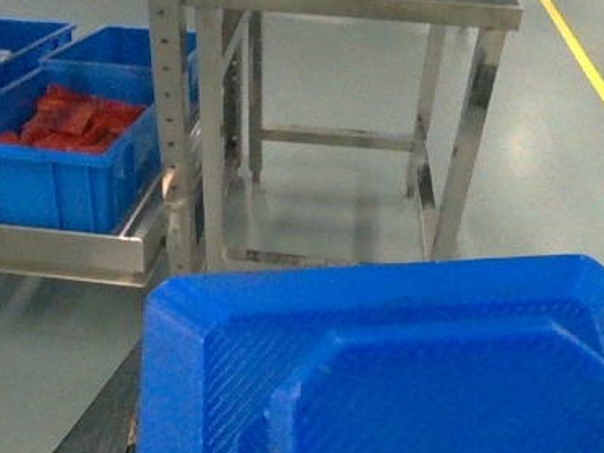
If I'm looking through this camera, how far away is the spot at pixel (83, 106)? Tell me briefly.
1470 mm from the camera.

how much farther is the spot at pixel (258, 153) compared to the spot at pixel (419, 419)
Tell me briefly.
Looks like 1840 mm.

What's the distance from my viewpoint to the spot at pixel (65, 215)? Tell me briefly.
I'd say 1167 mm.

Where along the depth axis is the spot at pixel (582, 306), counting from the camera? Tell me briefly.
68 mm, roughly.

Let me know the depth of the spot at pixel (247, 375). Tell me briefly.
Approximately 70 mm.

